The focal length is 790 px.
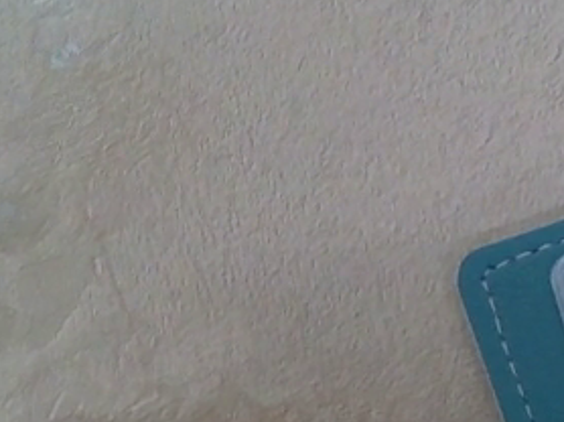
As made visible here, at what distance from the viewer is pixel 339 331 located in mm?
115

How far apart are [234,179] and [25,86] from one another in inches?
1.58

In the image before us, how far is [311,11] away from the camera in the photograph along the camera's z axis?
0.118 meters

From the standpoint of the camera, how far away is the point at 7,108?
13.6 centimetres

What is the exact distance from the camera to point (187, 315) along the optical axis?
0.405ft

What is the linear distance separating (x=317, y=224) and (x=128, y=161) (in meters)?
0.032

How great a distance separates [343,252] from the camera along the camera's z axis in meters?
0.115

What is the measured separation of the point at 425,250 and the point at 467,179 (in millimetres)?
12

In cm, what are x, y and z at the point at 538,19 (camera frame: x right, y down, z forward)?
(3.6, -2.7, 10.7)

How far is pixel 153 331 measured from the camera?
0.125 meters

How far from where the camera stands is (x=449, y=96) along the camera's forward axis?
0.111 meters

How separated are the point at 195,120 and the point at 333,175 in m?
0.024

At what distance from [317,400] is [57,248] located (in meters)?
0.049

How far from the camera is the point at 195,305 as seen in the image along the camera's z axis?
12.3cm

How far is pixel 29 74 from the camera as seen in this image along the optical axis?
0.441 ft

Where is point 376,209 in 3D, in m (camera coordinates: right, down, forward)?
(0.014, 0.000, 0.114)

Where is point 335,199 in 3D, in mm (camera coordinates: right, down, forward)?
(8, -2, 116)

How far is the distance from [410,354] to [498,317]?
1.4cm
